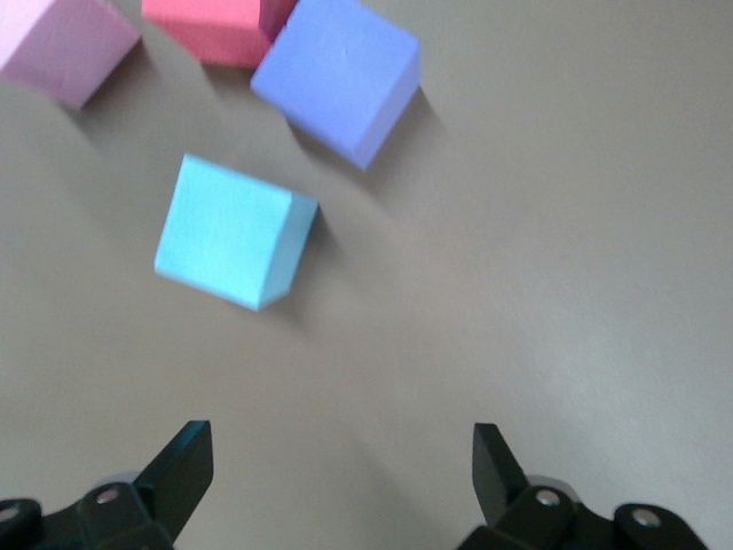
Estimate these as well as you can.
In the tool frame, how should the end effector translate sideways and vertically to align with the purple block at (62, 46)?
Left by 15.8 centimetres / up by 18.2 centimetres

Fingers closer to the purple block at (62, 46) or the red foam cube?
The red foam cube

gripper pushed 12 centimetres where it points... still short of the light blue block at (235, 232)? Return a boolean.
False

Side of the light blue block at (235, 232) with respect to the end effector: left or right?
Left

